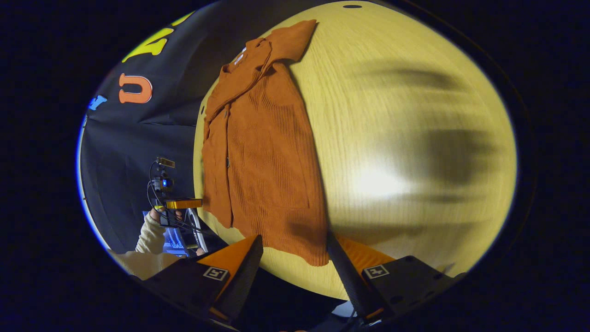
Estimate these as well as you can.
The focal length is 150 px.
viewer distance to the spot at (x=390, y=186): 4 inches
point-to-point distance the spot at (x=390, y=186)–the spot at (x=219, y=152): 14 inches
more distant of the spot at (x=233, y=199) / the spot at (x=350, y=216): the spot at (x=233, y=199)
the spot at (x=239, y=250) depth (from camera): 4 inches
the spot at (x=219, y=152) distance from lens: 13 inches
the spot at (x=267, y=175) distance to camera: 8 inches
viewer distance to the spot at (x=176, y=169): 35 inches
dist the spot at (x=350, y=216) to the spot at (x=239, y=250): 4 inches
